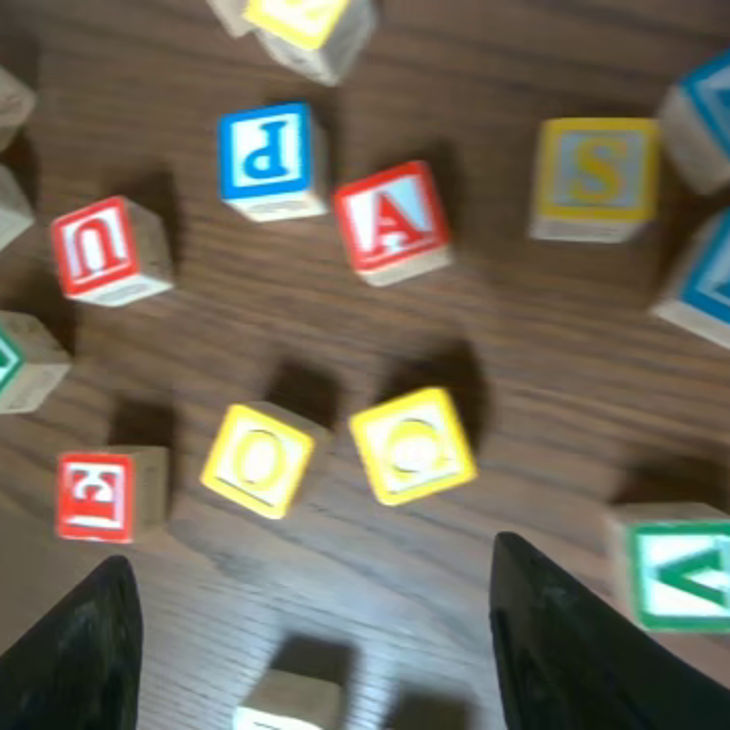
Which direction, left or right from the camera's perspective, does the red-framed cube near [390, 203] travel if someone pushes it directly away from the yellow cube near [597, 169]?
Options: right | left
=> left
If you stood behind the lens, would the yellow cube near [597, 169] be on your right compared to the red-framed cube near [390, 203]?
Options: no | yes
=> yes
